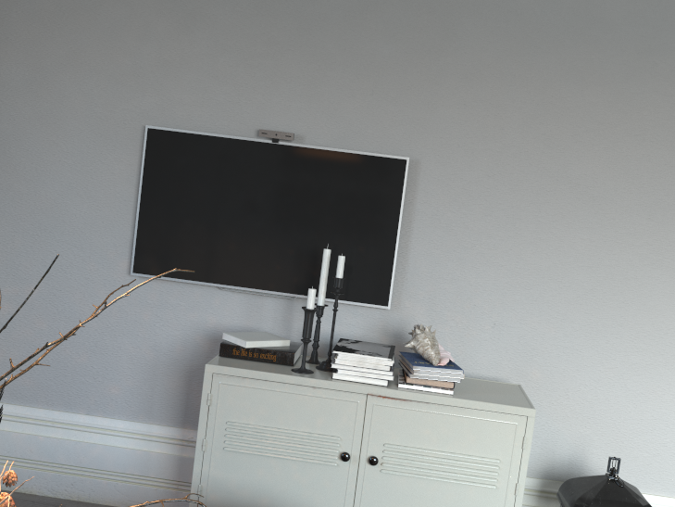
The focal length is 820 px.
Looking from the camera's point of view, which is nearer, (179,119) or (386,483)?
(386,483)

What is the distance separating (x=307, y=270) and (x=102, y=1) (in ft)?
4.46

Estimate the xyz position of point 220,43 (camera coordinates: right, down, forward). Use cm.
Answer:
(-47, -84, 330)

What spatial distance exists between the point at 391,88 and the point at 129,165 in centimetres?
111

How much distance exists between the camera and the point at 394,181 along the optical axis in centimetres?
324

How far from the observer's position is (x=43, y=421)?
136 inches

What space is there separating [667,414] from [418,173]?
139cm

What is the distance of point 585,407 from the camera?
3273 millimetres

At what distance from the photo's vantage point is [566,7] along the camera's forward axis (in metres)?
3.18

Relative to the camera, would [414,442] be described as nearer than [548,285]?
Yes

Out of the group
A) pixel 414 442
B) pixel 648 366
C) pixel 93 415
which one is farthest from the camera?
pixel 93 415

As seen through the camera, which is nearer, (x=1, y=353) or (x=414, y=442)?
(x=414, y=442)

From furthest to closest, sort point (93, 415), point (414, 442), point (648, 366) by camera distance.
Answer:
point (93, 415), point (648, 366), point (414, 442)

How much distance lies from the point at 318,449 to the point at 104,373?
1093 millimetres

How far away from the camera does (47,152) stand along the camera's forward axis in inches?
134

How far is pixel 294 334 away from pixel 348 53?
115 cm

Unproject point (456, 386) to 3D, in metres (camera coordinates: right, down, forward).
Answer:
(0.43, 0.49, 2.98)

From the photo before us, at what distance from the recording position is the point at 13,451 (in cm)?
345

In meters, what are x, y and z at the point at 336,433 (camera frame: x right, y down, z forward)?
(0.00, 0.62, 2.84)

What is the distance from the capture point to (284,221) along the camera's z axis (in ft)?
10.8

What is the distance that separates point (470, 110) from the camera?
3.24 metres

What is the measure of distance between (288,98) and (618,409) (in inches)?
71.5

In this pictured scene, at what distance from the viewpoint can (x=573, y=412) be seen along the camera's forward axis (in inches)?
129
